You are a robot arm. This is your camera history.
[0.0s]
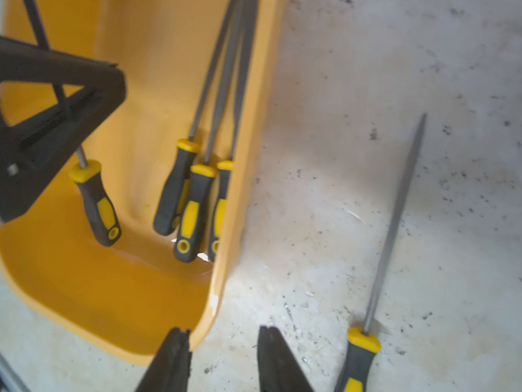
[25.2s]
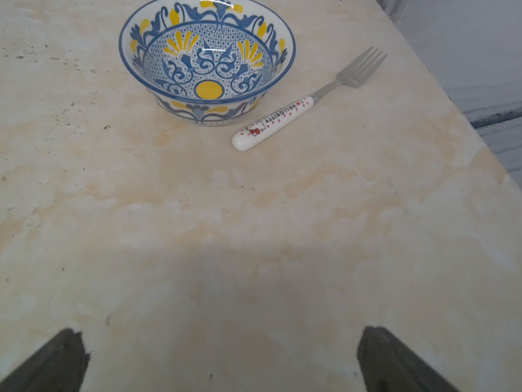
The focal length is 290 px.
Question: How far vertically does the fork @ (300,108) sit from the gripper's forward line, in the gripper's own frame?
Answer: up by 0.021 metres

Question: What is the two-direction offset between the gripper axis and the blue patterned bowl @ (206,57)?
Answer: left by 0.017 metres, up by 0.052 metres

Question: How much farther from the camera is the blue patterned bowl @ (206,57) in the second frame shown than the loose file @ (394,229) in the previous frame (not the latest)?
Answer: 0.076 metres

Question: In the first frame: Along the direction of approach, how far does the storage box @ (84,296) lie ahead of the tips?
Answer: 0.070 metres

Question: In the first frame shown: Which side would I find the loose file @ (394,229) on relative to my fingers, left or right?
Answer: right

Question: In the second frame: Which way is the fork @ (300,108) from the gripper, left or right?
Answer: right

